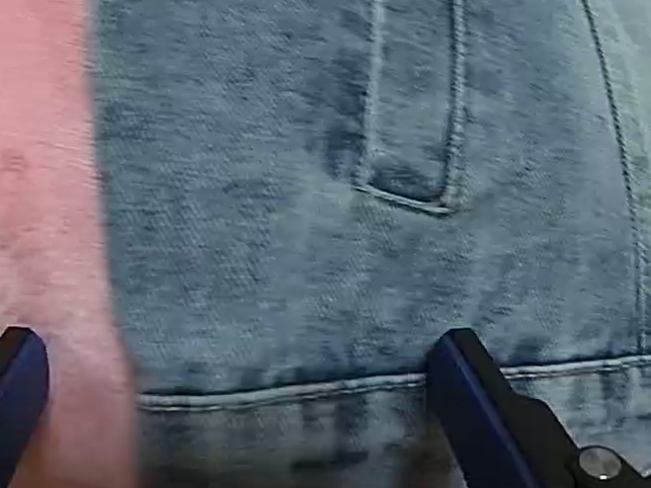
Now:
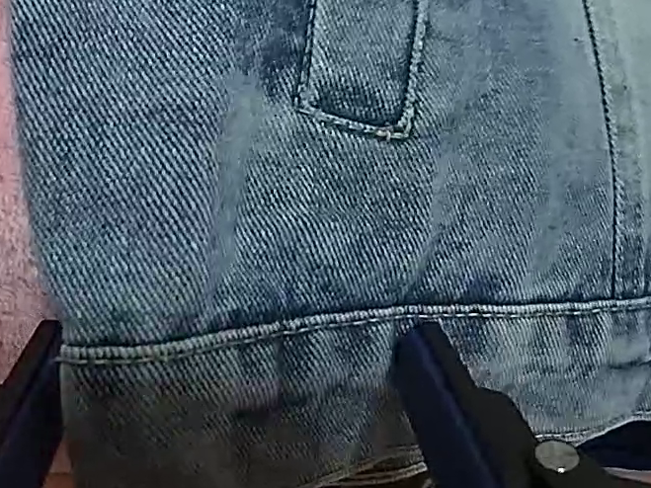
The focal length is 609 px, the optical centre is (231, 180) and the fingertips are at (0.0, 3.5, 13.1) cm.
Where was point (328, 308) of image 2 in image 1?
[384, 370]
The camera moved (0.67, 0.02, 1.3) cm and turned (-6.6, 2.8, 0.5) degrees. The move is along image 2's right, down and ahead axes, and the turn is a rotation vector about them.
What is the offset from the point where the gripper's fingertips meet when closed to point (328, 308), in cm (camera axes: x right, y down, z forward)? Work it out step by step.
Match in image 1: (384, 370)
Lens distortion: too large to triangulate
Estimated depth ≈ 10.8 cm
Right of the camera = (x - centre x) * depth / focal length = (328 - 231) * 10.8 / 609 = 1.7 cm
Down from the camera = (y - centre y) * depth / focal length = (308 - 180) * 10.8 / 609 = 2.3 cm
From the fingertips = (right, down, depth) - fingertips = (1.7, 2.3, 10.8) - (0.0, 3.5, 13.1) = (1.7, -1.2, -2.3) cm
Between the fingers? maybe
